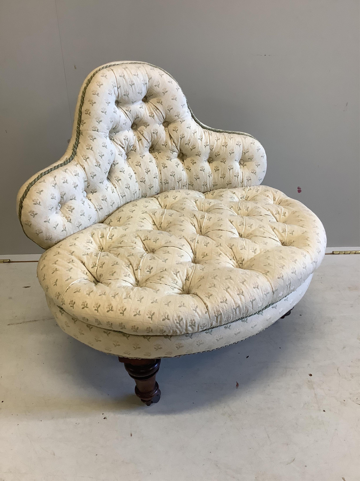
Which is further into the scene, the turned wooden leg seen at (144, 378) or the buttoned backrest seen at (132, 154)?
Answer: The buttoned backrest.
